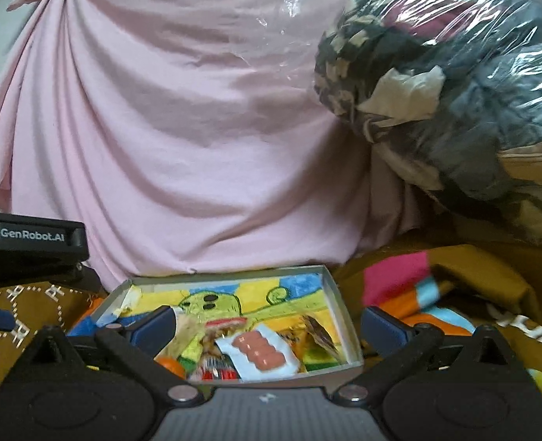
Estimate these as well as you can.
Please compare pixel (244, 121) and pixel (340, 51) and say which is nearer to the camera.
Answer:
Pixel (340, 51) is closer.
Depth of pixel (407, 279) from the viewer? Roughly is fine.
Answer:
The camera is 292 mm from pixel (407, 279).
What's the depth of pixel (293, 143) in this frame? Roughly is fine.
Answer:
Depth: 531 mm.
Need to know the nearer one: pixel (304, 30) or pixel (328, 131).
Answer:
It looks like pixel (304, 30) is nearer.
I'd like the distance from the camera to pixel (60, 241). Roughly is fine.
Answer:
That's 109 mm.
